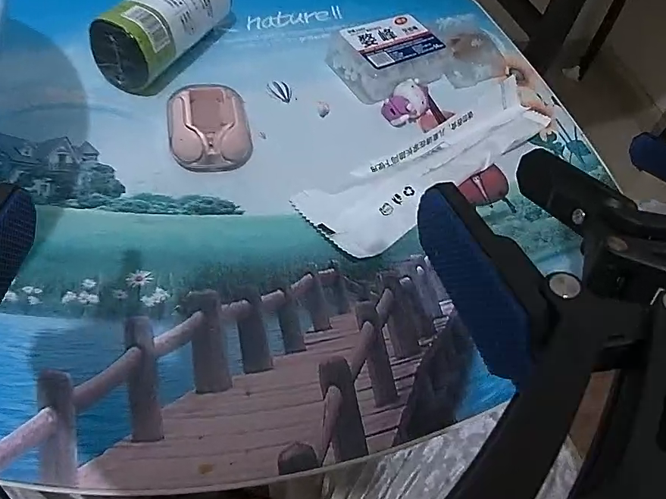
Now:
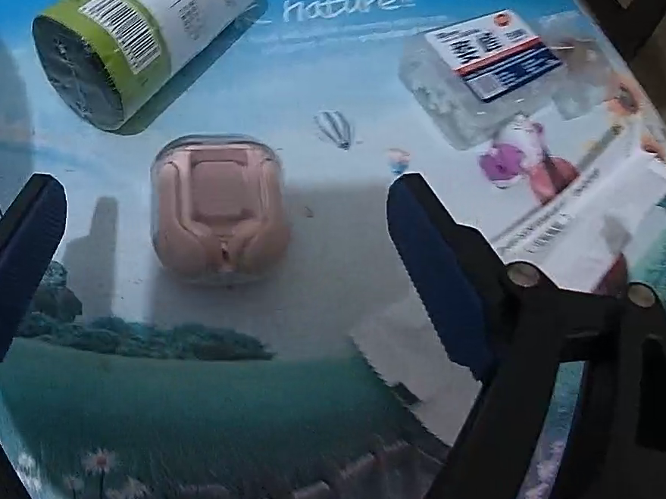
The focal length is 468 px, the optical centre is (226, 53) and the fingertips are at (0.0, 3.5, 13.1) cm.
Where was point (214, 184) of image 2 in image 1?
[204, 108]
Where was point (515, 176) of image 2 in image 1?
[403, 115]
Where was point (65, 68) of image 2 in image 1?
[111, 51]
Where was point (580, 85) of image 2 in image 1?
[468, 64]
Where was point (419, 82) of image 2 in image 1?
[338, 63]
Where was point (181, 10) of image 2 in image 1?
[181, 16]
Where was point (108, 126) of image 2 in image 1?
[136, 89]
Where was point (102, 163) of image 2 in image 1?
[133, 112]
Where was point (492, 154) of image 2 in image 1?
[387, 103]
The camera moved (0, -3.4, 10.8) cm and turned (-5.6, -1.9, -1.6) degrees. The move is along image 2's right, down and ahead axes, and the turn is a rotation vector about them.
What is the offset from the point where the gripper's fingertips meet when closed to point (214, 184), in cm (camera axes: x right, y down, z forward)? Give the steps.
Match in image 1: (204, 108)
Lens distortion: small
Without the rotation = (204, 108) rotated by (5.6, 1.9, 1.6) degrees = (219, 62)
Shift in y = 62 - 184 = -122 px
Pixels from centre = 62 - 53 = 9 px
Depth = (focal length * move down - pixels from centre * move ahead) / shift = (468 * (-3.4) - 9 * 10.8) / (-122) = (-1591.2 - 97.2) / (-122) = -1688.4 / (-122) = 13.8 cm
Right of the camera = (x - centre x) * depth / focal length = (214 - 226) * 13.8 / 468 = -0.4 cm
Down from the camera = (y - centre y) * depth / focal length = (184 - 53) * 13.8 / 468 = 3.9 cm
From the fingertips = (right, down, depth) - fingertips = (-0.4, 3.9, 13.8) - (0.0, 3.5, 13.1) = (-0.4, 0.4, 0.7) cm
Is that point where the fingertips would close? maybe
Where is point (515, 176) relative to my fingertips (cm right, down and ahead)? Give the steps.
Match in image 1: (403, 115)
Lens distortion: too large to triangulate
Estimated depth: about 15.5 cm
Right of the camera: about 11.5 cm
Down from the camera: about 4.9 cm
From the fingertips = (right, down, depth) - fingertips = (11.5, 4.9, 15.5) - (0.0, 3.5, 13.1) = (11.5, 1.4, 2.4) cm
Is that point where the fingertips would close? no
